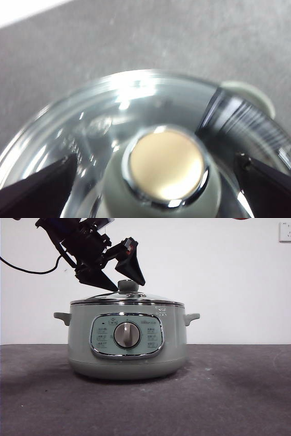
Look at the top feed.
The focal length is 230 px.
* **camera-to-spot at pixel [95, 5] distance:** 58.4 cm
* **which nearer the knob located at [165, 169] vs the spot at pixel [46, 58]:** the knob located at [165, 169]
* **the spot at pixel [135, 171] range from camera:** 12.7 cm
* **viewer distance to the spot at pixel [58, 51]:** 47.6 cm
